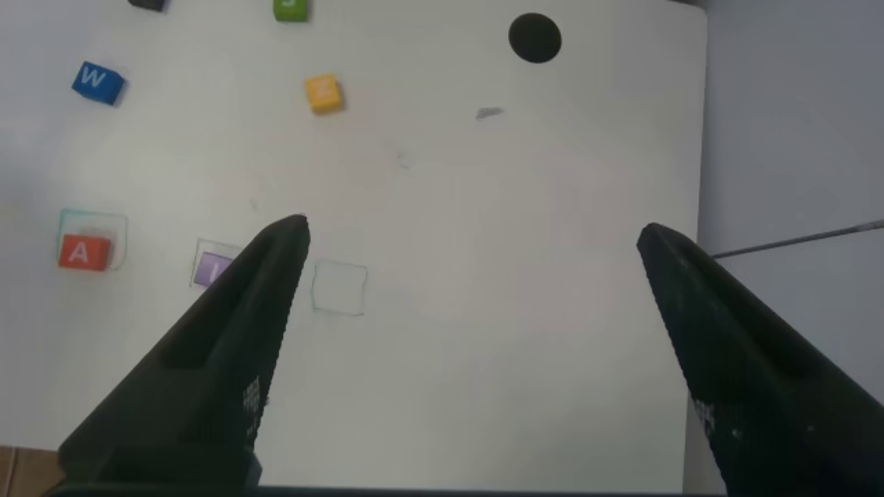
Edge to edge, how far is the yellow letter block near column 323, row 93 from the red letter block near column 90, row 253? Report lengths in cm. 22.1 cm
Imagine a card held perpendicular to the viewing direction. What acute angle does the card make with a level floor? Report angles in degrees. 11 degrees
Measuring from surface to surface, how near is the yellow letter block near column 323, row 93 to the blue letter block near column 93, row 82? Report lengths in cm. 17.2 cm
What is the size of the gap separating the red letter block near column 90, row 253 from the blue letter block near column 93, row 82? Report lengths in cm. 12.8 cm
